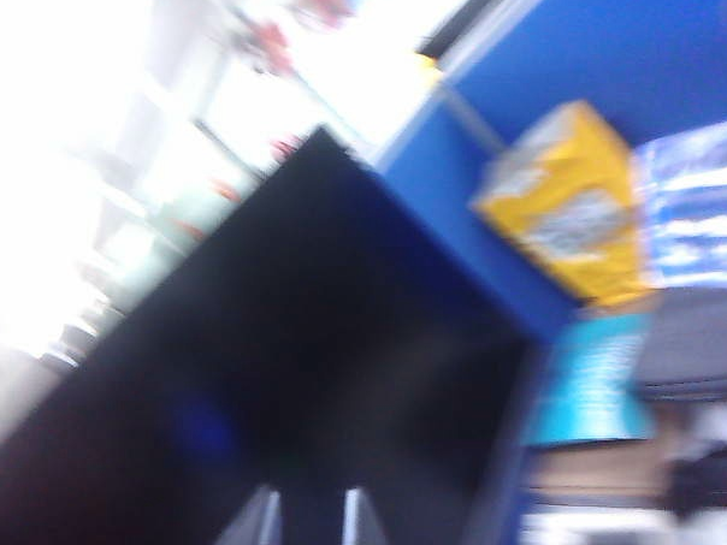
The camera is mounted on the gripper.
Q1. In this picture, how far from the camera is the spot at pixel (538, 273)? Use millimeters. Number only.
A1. 836

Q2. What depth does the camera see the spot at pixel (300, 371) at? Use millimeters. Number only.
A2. 448

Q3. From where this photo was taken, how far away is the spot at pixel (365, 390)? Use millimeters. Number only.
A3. 474

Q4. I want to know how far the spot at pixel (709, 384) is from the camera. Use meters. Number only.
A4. 0.521

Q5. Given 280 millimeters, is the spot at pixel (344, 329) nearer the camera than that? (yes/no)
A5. no

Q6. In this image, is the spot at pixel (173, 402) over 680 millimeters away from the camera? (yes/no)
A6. no

